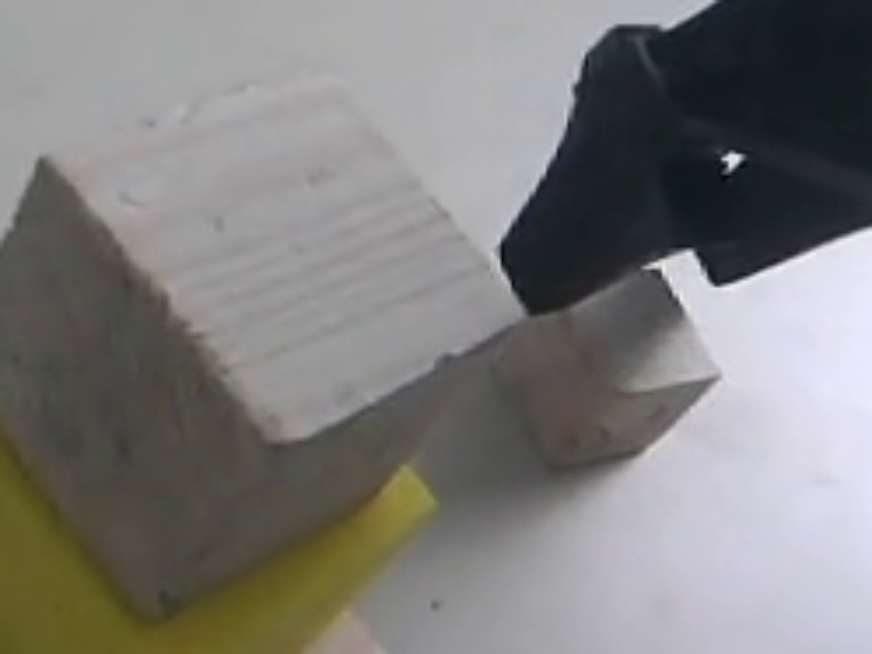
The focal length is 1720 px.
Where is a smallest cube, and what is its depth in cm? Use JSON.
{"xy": [607, 375], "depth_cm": 45.0}
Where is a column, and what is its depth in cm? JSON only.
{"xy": [134, 550], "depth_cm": 23.7}
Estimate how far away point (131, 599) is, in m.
0.243
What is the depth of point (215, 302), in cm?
21.4
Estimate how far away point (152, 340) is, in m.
0.215
